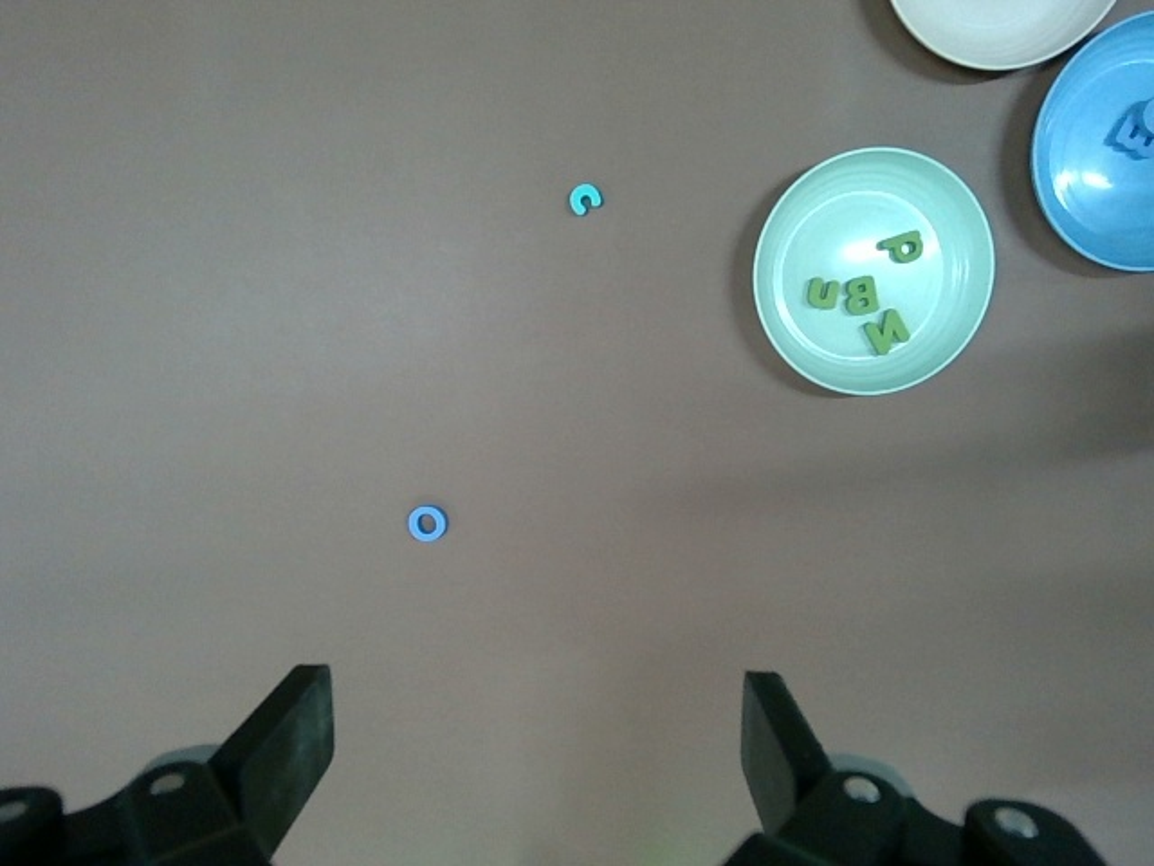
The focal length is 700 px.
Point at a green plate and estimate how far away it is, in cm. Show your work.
Position in the image: (875, 248)
Edges: (874, 148), (874, 394)
Size in the image = 394 − 148 = 246 px
Physical size ≈ 19.7 cm
Distance from the camera = focal length × physical size ÷ size in the image = 700 × 19.7 ÷ 246 = 56.1 cm
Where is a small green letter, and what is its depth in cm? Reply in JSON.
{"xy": [891, 332], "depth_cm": 59.0}
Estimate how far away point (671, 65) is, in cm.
56.7
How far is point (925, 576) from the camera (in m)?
0.633
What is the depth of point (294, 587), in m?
0.638
